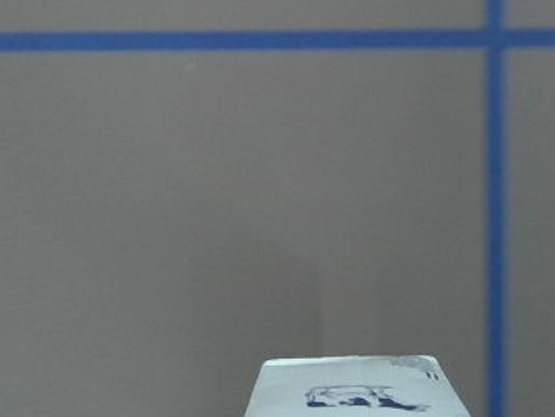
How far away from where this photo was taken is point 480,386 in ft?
1.328

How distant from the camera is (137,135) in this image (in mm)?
408

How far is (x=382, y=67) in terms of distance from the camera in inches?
15.90

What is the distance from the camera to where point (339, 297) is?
40.6cm

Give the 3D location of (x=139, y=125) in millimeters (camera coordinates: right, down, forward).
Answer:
(-72, -43, 408)

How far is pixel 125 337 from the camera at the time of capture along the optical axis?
0.410m

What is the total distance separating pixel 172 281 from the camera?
409 mm

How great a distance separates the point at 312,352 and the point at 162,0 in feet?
0.656

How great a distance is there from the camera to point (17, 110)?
16.12 inches

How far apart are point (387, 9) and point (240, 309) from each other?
17.5 centimetres

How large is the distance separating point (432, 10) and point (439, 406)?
0.226m

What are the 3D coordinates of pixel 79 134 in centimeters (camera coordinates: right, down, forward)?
(-10.3, -3.9, 40.9)

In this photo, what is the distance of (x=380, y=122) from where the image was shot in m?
0.404

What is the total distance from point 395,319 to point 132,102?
178mm

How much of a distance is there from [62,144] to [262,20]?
4.82 inches

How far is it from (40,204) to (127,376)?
3.93 inches

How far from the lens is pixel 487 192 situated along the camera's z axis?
403mm

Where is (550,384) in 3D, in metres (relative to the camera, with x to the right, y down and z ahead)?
(0.143, 0.092, 0.403)
